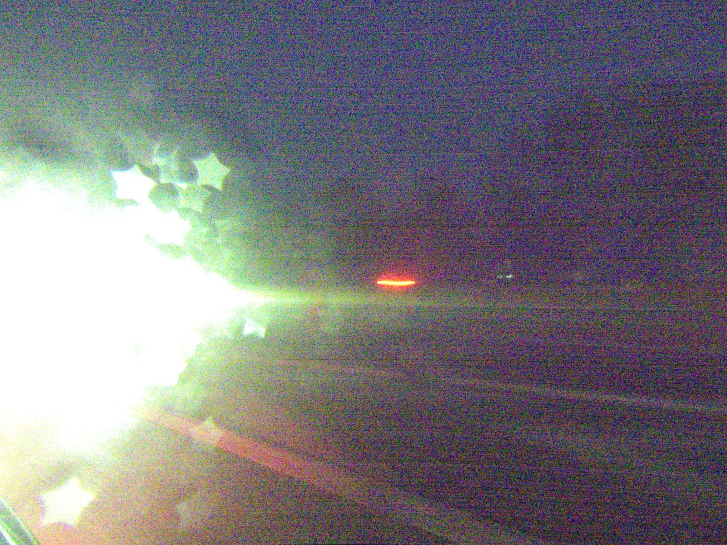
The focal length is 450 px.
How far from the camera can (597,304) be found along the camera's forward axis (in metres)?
16.0

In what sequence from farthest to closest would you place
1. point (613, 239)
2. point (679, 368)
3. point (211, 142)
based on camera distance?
point (613, 239), point (679, 368), point (211, 142)

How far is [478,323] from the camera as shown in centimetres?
1186

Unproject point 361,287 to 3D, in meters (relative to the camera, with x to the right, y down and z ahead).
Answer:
(-0.10, 0.65, 20.92)

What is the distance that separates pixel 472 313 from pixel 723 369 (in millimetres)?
8313

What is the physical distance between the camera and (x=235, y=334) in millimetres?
10977

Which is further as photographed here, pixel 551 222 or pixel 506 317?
pixel 551 222

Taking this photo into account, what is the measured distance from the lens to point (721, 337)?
30.0 ft

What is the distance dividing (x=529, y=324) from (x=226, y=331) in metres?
7.55

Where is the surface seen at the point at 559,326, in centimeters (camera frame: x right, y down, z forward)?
(448, 120, 1058)

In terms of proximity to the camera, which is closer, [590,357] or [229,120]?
[229,120]

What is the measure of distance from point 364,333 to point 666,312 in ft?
29.7

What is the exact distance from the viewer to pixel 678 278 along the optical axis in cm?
1508

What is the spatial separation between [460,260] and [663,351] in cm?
4395

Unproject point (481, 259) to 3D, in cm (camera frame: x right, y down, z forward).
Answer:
(1309, -144, 5097)

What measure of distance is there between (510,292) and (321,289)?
29.1 ft

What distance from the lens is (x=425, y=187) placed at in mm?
56876

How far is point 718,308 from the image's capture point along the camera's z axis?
46.4 feet

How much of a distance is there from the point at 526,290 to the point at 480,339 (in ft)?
29.6

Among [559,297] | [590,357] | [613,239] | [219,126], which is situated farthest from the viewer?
[613,239]

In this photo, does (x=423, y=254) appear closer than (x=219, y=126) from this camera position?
No

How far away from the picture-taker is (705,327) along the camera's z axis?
9919 millimetres

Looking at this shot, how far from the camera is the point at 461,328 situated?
11.1 metres
